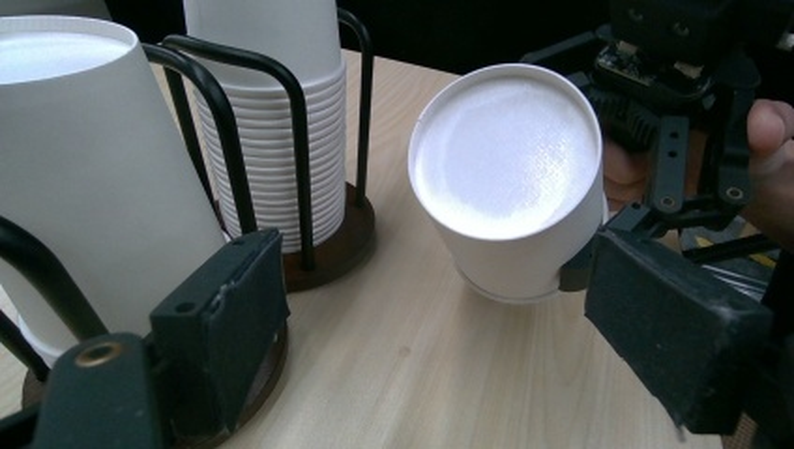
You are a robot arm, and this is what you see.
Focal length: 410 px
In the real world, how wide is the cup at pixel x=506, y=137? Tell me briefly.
Approximately 2.0 inches.
